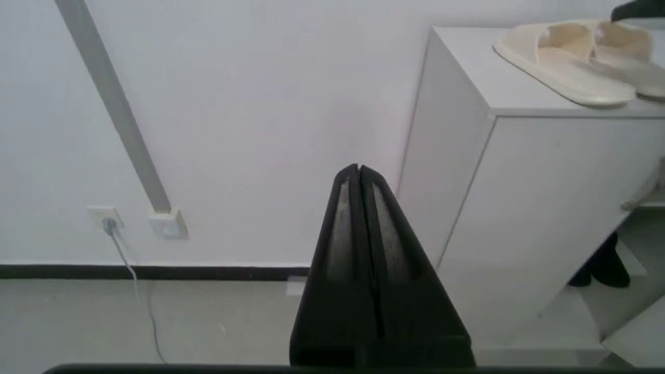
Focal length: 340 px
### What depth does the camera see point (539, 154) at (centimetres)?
about 41.0 cm

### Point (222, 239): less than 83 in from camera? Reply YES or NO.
YES

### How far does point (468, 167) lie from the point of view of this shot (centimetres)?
about 44.7 cm

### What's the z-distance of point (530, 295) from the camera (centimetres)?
about 67.3 cm

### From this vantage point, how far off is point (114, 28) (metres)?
about 0.591 m

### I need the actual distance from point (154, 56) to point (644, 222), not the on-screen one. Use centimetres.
about 108.9 cm

